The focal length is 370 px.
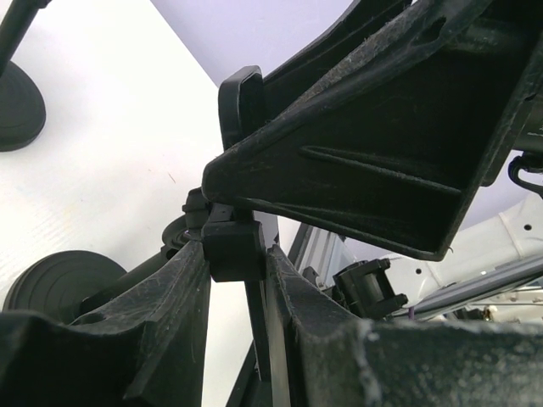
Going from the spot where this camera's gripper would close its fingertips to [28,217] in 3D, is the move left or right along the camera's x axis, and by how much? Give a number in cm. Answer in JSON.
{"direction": "left", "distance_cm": 19.1}

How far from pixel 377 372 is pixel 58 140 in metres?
0.41

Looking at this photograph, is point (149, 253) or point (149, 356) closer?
point (149, 356)

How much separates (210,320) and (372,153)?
0.34 m

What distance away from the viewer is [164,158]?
1.575 ft

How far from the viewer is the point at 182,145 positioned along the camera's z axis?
1.734 ft

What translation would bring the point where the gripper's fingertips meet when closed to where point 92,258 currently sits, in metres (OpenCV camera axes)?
(-0.143, 0.030, 0.163)

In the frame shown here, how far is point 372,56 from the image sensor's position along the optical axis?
0.10 meters

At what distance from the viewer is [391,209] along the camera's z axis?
11.8cm

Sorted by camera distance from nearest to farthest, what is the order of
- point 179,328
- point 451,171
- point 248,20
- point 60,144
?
point 179,328, point 451,171, point 60,144, point 248,20

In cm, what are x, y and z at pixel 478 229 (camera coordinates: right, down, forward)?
(24.2, 3.1, 44.6)

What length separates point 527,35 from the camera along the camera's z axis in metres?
0.09

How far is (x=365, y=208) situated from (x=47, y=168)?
0.33 m

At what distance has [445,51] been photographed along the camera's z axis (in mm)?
96

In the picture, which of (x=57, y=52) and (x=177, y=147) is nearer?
(x=57, y=52)

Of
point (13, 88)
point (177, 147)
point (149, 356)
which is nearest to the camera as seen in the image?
point (149, 356)

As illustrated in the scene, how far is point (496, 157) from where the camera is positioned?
0.12 m

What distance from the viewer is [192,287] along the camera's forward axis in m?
0.10

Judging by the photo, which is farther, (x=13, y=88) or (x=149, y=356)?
(x=13, y=88)

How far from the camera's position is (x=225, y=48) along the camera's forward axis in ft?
2.37

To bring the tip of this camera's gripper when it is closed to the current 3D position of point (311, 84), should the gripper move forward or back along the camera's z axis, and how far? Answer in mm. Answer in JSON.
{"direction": "forward", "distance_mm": 35}

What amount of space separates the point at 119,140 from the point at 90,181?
0.08 meters

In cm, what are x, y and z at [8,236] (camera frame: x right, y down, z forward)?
(-20.8, 2.6, 27.6)

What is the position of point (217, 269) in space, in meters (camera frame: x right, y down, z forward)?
(-0.021, 0.025, 0.140)

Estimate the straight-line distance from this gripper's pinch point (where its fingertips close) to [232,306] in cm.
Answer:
31.2

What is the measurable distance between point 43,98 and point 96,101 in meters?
0.07
